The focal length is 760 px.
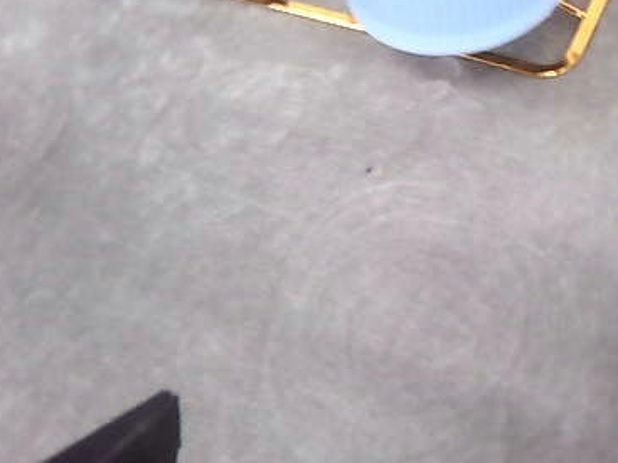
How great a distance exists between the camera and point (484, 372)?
0.796 feet

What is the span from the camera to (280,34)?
350 mm

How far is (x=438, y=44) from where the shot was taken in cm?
25.8

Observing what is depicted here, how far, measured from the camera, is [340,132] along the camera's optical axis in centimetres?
31.1

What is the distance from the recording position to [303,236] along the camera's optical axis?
291mm

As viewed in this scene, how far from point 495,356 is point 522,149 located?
0.083 m

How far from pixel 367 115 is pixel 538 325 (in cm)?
11.5

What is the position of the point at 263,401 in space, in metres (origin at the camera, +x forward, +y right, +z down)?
(0.263, -0.015, 0.058)

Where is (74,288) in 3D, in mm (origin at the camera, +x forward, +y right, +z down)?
(313, -90, 22)

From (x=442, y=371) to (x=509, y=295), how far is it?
35mm

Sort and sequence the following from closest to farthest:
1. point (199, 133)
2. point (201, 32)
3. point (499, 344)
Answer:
point (499, 344) → point (199, 133) → point (201, 32)

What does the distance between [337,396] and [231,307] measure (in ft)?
0.183

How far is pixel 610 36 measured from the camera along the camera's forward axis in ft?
0.962

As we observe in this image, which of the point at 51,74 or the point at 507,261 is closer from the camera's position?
the point at 507,261

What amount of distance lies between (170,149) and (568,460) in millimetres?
205

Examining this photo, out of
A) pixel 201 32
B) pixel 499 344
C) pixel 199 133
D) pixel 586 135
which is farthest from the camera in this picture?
pixel 201 32

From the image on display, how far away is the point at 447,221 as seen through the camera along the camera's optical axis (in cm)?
27.5

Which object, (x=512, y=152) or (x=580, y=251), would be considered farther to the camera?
(x=512, y=152)

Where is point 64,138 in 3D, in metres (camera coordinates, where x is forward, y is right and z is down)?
(0.357, -0.107, -0.041)

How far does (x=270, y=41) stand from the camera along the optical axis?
1.145 feet

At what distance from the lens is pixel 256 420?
26.0 centimetres

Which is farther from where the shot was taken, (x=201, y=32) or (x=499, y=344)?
(x=201, y=32)

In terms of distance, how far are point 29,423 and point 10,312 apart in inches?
1.94
